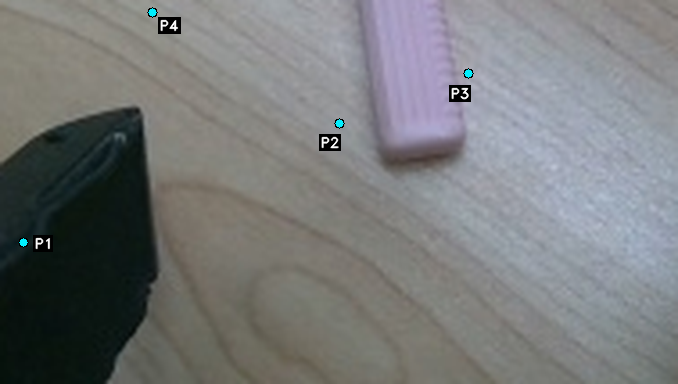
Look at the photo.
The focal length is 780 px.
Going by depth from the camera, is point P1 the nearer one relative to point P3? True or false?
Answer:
true
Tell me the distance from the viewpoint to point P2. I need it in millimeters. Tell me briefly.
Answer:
Its depth is about 118mm.
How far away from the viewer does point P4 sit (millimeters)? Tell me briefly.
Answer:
Its depth is about 125mm.
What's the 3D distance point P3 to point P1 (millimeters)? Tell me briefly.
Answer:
I'd say 70mm.
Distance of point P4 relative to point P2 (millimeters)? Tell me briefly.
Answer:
It's about 35mm.
